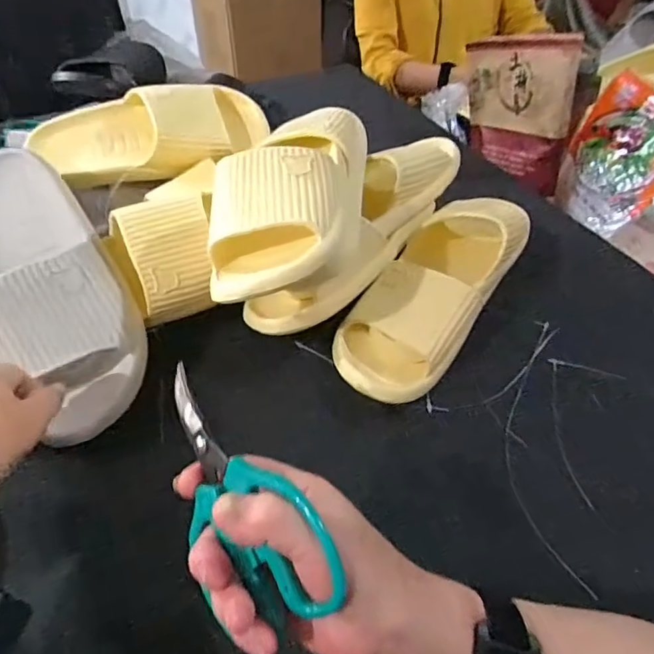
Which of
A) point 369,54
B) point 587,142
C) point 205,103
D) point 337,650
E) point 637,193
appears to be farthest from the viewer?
point 369,54

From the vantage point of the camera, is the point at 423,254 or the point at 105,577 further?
the point at 423,254

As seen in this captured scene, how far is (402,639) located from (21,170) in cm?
49.6

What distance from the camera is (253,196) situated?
40.2 cm

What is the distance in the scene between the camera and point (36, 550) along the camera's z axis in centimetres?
36.5

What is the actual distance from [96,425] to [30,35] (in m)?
1.306

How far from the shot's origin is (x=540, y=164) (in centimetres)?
72.3

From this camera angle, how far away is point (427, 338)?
45.0cm

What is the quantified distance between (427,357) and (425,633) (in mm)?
232

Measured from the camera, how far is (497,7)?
132.1 cm

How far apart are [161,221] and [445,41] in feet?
4.146

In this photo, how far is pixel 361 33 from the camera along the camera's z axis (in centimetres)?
120.0

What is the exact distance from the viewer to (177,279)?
1.518ft

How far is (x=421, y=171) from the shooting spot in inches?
20.66

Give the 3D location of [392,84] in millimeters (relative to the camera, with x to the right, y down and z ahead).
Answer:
(146, -543, 1162)

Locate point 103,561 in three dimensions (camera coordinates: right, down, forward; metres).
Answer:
(-0.162, 0.169, 0.377)

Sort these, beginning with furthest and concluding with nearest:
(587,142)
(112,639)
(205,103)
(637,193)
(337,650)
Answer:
(587,142)
(637,193)
(205,103)
(112,639)
(337,650)

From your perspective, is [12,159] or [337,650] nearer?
[337,650]

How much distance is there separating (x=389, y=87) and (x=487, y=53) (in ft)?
1.469

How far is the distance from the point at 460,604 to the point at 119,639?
0.777 ft

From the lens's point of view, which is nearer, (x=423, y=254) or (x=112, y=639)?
(x=112, y=639)

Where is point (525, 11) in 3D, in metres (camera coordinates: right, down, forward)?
(0.496, -0.787, 1.294)

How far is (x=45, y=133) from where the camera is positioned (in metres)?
0.559
